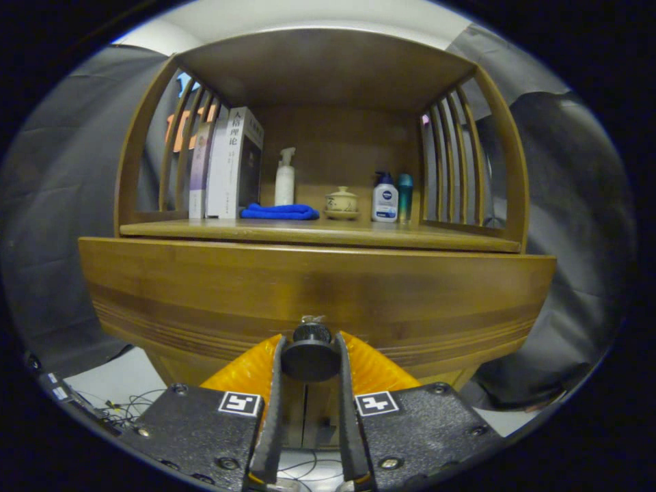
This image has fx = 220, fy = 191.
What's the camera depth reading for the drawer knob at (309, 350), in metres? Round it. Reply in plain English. The estimated depth of the drawer knob at (309, 350) from the camera is 0.11 m.
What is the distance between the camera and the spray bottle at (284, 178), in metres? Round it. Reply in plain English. Looking through the camera, the spray bottle at (284, 178) is about 0.47 m away.
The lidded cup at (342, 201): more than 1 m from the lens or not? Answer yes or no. No.
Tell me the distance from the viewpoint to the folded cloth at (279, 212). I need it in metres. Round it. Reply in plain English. The estimated depth of the folded cloth at (279, 212) from the camera is 0.39 m.
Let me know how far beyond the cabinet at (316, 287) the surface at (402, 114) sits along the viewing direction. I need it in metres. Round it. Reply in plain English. The surface at (402, 114) is farther from the camera than the cabinet at (316, 287) by 0.32 m.
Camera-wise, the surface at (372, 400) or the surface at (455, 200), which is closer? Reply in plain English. Of the surface at (372, 400) and the surface at (455, 200), the shallower in depth is the surface at (372, 400).
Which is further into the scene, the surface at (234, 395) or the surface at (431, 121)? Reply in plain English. Measured from the camera, the farther of the surface at (234, 395) and the surface at (431, 121) is the surface at (431, 121).
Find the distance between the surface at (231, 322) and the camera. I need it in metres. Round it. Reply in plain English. From where the picture was taken, the surface at (231, 322) is about 0.16 m away.
